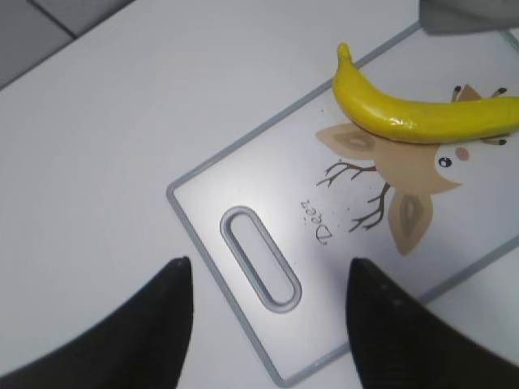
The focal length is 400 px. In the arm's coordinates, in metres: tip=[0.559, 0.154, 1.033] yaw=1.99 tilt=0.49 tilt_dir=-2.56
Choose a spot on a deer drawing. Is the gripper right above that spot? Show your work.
Deer drawing: at (406, 165)
Spot straight below the gripper: (288, 249)
Offset right in the image: about 0.110 m
Offset up in the image: about 0.078 m
Image right, in the arm's axes = (cos(yaw), sin(yaw)) = (cos(1.99), sin(1.99)) = (-0.407, 0.913)
Image up, in the arm's axes = (-sin(yaw), cos(yaw)) = (-0.913, -0.407)
Move = offset right * image right + offset up * image up = 0.110 * (-0.407, 0.913) + 0.078 * (-0.913, -0.407) = (-0.116, 0.069) m
Goal = tip + move = (0.559, 0.154) + (-0.116, 0.069) = (0.443, 0.223) m
Distance to move = sqrt((-0.116)^2 + 0.069^2) = 0.135 m
Lined up (within 0.02 m)? 0.135 >= 0.02, so no
